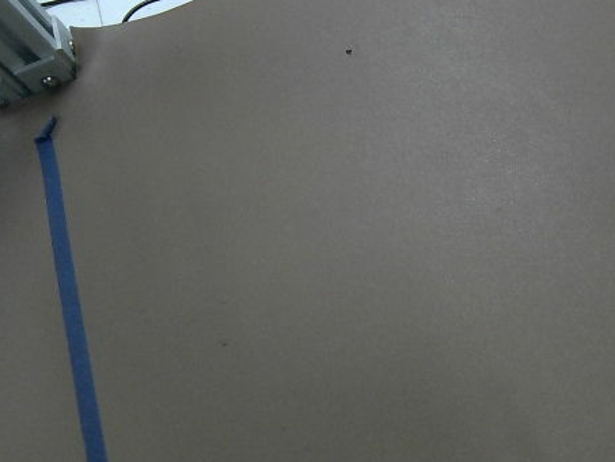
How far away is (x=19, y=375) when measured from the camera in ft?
1.090

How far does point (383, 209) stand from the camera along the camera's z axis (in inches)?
12.63

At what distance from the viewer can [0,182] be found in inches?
14.86

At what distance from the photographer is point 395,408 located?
0.938ft

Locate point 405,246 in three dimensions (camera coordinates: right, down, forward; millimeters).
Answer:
(49, 8, 311)

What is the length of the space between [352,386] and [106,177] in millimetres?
184

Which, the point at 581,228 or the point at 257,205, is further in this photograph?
the point at 257,205

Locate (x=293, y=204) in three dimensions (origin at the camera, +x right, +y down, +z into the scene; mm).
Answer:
(-7, -14, 333)

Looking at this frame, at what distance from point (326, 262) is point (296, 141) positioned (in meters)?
0.072

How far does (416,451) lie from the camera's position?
10.93 inches

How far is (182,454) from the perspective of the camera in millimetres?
300

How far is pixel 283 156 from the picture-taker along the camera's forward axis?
34.4cm

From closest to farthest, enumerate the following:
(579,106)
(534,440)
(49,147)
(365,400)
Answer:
1. (534,440)
2. (365,400)
3. (579,106)
4. (49,147)

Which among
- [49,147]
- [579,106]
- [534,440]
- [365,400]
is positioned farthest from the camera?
[49,147]

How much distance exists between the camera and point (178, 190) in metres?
0.351

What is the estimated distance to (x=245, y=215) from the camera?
337 millimetres

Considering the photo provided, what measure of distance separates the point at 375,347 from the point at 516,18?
7.81 inches

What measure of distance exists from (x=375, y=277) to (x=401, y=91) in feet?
0.350

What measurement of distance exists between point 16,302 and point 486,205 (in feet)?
0.832

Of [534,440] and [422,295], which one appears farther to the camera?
[422,295]

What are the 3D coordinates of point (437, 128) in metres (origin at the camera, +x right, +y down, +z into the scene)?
(0.069, -0.055, 0.330)

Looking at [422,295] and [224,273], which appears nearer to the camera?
[422,295]

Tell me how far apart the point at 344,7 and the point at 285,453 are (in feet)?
0.818
